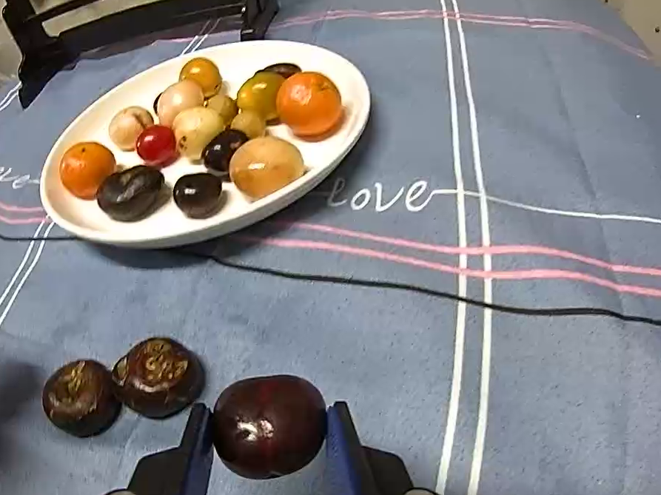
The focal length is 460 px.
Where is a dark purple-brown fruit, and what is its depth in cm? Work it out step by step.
Location: (269, 427)
Edge pixels: (265, 376), (274, 478)
Span in the image = √((274 - 265)² + (478 - 376)²) = 102 px
Physical span ≈ 2.8 cm
Depth = focal length · physical span / span in the image = 460 · 2.8 / 102 = 12.6 cm
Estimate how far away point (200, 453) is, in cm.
10.0
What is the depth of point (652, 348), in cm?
15.9
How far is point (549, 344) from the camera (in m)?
0.18
